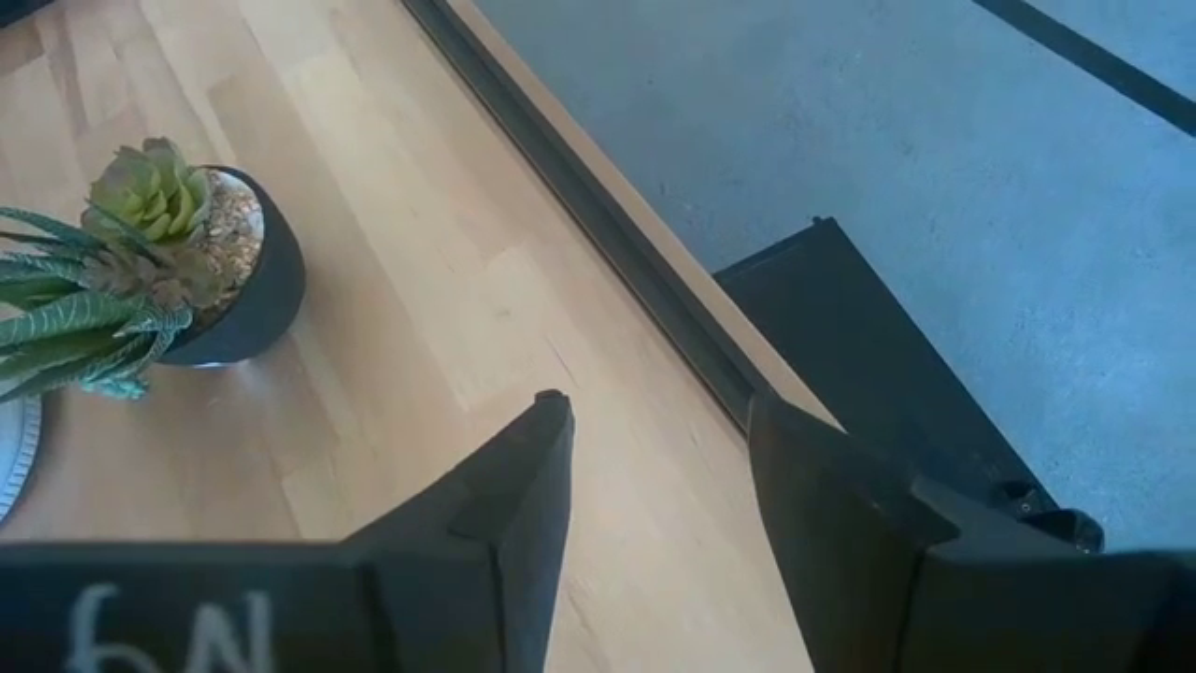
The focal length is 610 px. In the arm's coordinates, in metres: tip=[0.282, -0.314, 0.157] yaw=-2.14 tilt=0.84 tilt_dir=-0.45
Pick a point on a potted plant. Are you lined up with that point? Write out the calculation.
Potted plant: at (163, 283)
Going straight down, the gripper lands at: (672, 557)
Gap right in the picture ≈ -0.194 m
Gap up in the picture ≈ 0.094 m
Picture right, in the arm's axes = (cos(yaw), sin(yaw)) = (cos(-2.14), sin(-2.14)) = (-0.539, -0.842)
Picture up, in the arm's axes = (-sin(yaw), cos(yaw)) = (0.842, -0.539)
Move = gap right · picture right + gap up · picture up = -0.194 · (-0.539, -0.842) + 0.094 · (0.842, -0.539) = (0.184, 0.113) m
New position = tip + move = (0.282, -0.314) + (0.184, 0.113) = (0.466, -0.201) m
Length of the move = √(0.184² + 0.113²) = 0.216 m
Lined up (within 0.02 m)? 0.216 ≥ 0.02, so no
